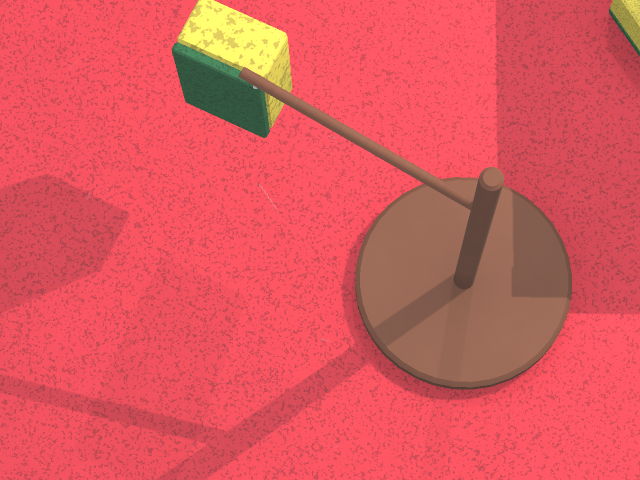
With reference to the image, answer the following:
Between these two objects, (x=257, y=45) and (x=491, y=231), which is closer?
(x=257, y=45)

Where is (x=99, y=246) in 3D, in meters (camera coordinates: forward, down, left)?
(1.147, 0.004, 0.145)

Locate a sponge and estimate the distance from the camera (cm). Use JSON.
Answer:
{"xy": [222, 61], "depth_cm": 97.1}

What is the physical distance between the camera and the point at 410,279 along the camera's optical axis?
1125mm

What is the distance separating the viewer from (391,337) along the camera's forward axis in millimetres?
1115

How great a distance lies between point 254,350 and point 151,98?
0.187 metres

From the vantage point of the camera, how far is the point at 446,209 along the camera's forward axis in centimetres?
113.7

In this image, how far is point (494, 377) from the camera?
1.107 metres

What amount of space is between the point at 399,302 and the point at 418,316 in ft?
0.050

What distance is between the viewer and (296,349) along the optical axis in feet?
3.699

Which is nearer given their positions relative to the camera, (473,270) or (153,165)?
(473,270)

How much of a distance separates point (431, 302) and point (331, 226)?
0.281ft

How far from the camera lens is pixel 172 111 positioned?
117.2 centimetres

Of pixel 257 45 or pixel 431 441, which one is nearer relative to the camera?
pixel 257 45

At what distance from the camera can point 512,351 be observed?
1.111 metres

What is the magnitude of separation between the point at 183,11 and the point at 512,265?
28.5 cm

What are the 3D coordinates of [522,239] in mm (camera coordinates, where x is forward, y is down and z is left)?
(1131, 0, -131)

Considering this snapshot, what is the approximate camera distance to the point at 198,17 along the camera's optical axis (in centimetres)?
97.7
